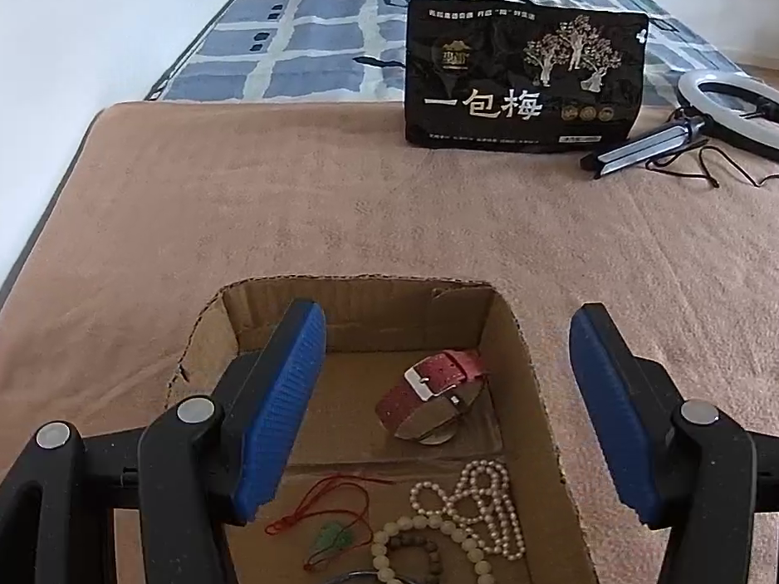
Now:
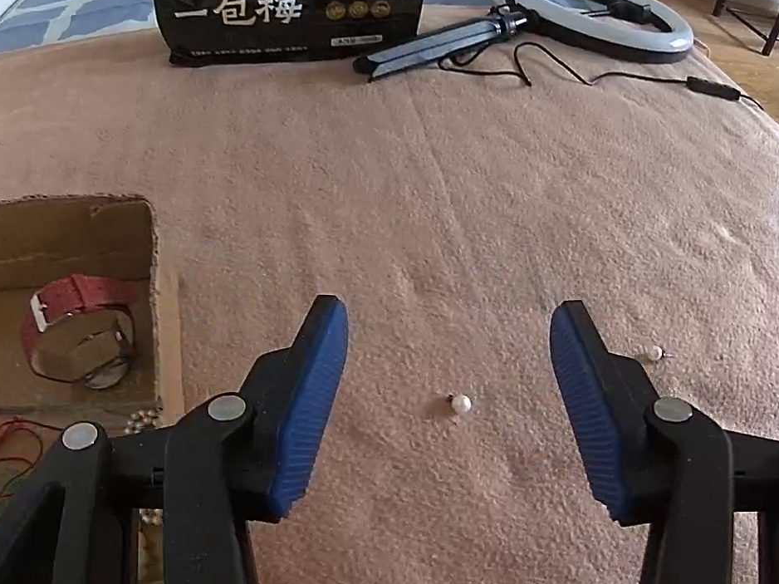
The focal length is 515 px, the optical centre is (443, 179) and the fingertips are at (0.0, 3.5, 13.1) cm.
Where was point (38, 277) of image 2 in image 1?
[347, 343]
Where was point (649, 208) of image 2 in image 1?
out of view
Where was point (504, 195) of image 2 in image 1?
[717, 284]
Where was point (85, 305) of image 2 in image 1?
[466, 377]
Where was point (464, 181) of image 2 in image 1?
[687, 272]
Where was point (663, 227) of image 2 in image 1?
out of view
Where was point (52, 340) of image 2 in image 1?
[428, 407]
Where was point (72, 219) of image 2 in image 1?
[407, 298]
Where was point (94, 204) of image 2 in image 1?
[437, 287]
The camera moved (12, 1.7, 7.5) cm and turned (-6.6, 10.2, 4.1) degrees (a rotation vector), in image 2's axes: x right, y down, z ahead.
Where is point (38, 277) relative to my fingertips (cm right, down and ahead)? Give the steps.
In image 1: (347, 343)
Lens distortion: too large to triangulate
Depth ≈ 21.8 cm
Right of the camera ≈ -22.8 cm
Down from the camera ≈ 5.5 cm
Offset = (right, down, depth) - fingertips = (-22.8, 5.5, 21.8) - (0.0, 3.5, 13.1) = (-22.8, 2.0, 8.7) cm
Between the fingers? no
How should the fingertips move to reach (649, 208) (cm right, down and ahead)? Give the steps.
In image 1: out of view, so can't triangulate
Depth ≈ 35.0 cm
Right of the camera ≈ 14.8 cm
Down from the camera ≈ 2.1 cm
Offset = (right, down, depth) - fingertips = (14.8, 2.1, 35.0) - (0.0, 3.5, 13.1) = (14.8, -1.4, 21.9) cm
Between the fingers? no
